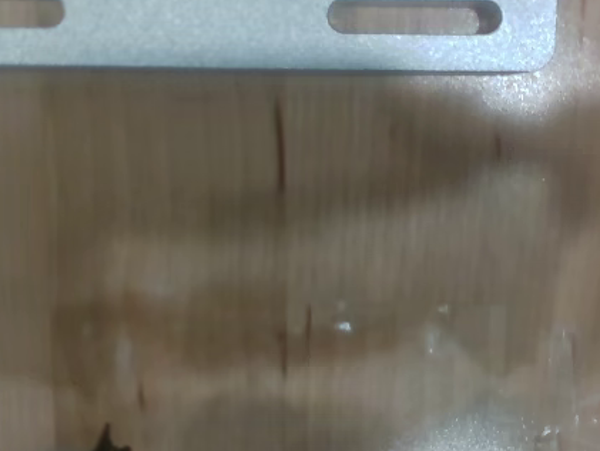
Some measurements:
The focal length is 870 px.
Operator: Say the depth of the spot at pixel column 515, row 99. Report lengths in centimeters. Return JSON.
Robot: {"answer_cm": 16.5}
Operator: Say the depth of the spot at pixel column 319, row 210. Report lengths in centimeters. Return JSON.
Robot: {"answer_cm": 16.7}
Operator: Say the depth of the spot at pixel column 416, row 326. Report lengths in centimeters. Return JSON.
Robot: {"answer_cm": 17.1}
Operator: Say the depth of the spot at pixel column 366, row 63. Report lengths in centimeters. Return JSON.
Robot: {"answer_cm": 15.9}
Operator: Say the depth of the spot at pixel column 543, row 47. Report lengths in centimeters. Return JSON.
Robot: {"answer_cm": 15.9}
